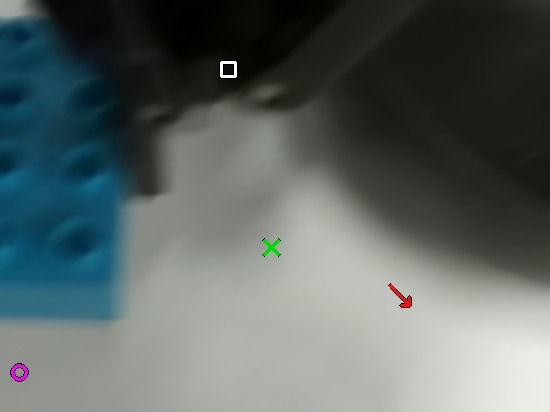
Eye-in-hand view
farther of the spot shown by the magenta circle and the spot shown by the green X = The spot shown by the green X
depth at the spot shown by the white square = 11.9 centimetres
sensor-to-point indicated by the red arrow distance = 21.3 centimetres
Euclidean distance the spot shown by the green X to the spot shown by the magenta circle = 7.5 centimetres
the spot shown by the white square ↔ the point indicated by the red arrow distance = 11.5 centimetres
